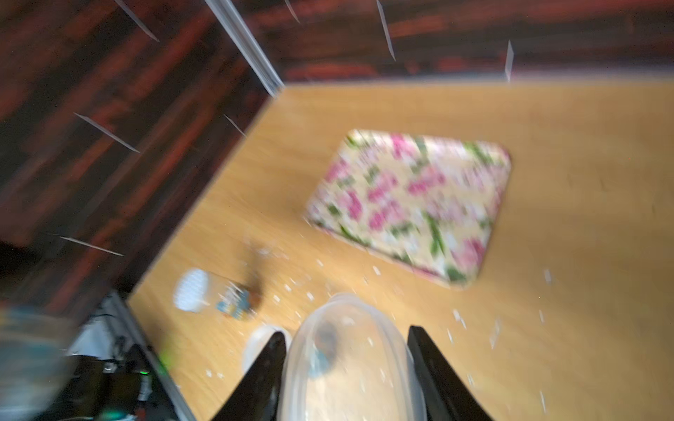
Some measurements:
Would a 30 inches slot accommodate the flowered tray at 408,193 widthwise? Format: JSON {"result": true}
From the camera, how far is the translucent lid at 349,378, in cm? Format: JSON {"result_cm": 9.4}
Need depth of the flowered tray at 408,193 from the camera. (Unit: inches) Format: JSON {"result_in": 15.5}
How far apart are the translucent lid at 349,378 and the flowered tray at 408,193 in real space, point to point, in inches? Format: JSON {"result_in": 13.0}
